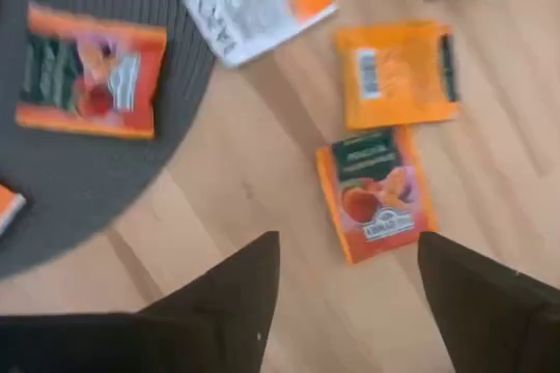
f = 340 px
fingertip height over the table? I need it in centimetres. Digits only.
10.3
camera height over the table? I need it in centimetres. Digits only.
21.0
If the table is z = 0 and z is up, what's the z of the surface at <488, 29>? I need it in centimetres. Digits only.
0.0
